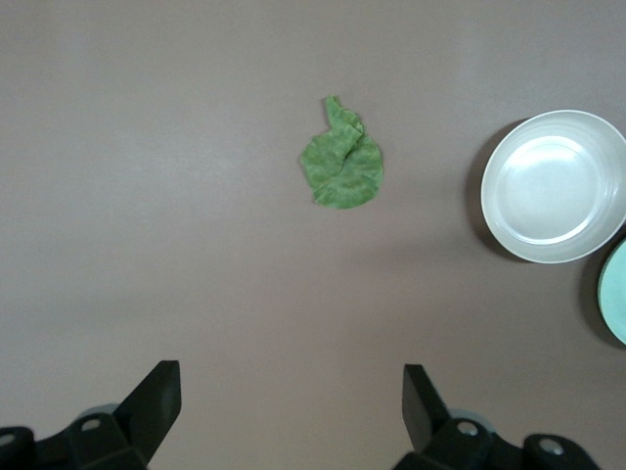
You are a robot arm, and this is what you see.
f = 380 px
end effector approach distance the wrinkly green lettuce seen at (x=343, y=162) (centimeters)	35.7
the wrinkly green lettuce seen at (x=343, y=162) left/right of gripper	right
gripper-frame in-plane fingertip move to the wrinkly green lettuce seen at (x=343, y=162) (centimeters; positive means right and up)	4.7, 13.5
